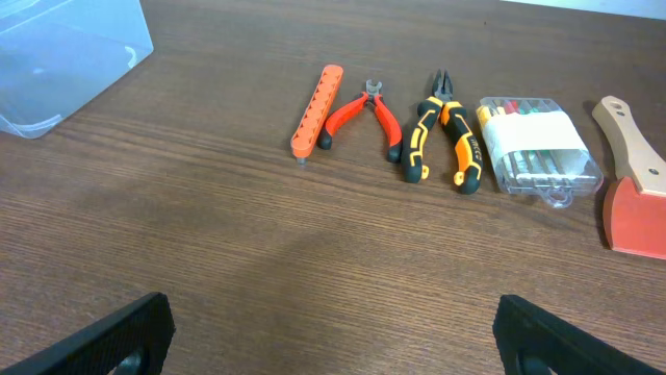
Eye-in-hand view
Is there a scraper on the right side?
Yes, there is.
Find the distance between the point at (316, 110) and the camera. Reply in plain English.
The depth of the point at (316, 110) is 30.1 cm.
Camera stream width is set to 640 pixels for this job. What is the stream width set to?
The stream width is set to 640 pixels.
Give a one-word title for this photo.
Tools
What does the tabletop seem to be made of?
It seems to be made of dark brown wood or a wood-look laminate.
